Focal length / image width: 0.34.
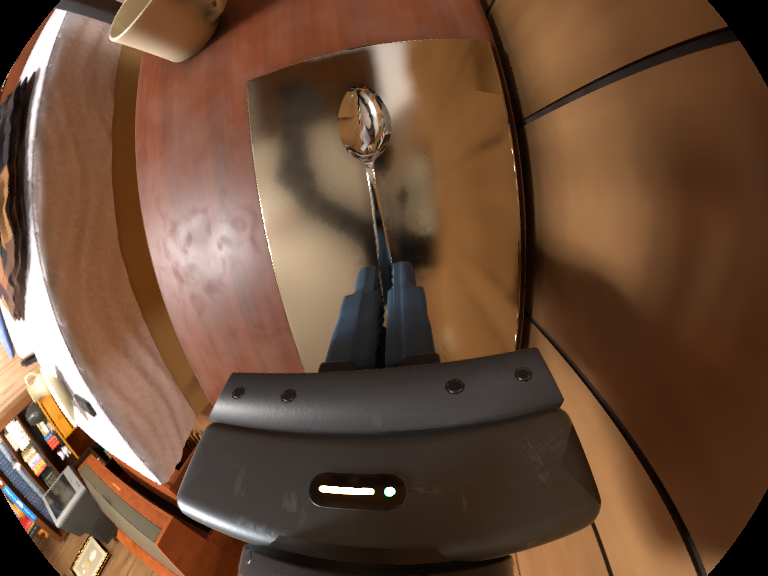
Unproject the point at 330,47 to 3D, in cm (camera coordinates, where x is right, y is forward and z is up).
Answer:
(-4.4, 14.5, 19.6)

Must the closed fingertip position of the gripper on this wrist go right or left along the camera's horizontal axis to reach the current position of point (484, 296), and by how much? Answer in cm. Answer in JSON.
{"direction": "right", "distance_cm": 7.6}

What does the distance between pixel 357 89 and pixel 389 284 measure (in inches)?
4.52

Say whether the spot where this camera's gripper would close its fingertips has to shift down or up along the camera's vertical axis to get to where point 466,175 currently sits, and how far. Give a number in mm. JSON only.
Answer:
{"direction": "up", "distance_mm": 78}

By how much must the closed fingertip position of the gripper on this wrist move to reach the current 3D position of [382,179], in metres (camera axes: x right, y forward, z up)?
(-0.004, 0.019, 0.074)

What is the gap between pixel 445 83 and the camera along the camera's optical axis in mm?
144

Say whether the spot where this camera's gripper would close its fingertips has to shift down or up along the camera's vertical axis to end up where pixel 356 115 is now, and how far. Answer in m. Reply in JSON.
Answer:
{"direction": "up", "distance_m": 0.094}

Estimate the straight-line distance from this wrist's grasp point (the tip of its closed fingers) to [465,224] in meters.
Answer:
0.075

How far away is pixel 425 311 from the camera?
0.335 ft

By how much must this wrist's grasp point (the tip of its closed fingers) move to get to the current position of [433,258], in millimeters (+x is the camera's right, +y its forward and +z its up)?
(34, 35, 20)

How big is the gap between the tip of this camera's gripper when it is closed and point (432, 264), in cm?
5.2

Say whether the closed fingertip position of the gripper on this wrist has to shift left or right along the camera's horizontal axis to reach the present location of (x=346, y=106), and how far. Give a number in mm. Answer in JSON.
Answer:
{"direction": "left", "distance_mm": 23}

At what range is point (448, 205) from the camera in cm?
17.5

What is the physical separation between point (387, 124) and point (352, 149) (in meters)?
0.023

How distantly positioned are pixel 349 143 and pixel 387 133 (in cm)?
2.1

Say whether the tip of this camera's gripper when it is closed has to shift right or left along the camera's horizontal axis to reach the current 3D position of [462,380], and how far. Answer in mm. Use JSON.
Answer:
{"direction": "right", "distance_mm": 16}

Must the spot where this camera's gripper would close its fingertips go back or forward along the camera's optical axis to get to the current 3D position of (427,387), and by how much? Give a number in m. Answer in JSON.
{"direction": "back", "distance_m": 0.094}

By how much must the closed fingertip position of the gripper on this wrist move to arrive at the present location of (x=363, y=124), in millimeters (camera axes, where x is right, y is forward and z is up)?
(-14, -28, 89)

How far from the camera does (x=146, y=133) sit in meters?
0.169

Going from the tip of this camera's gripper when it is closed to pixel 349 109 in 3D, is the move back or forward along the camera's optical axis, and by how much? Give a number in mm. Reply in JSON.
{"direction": "back", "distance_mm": 34}
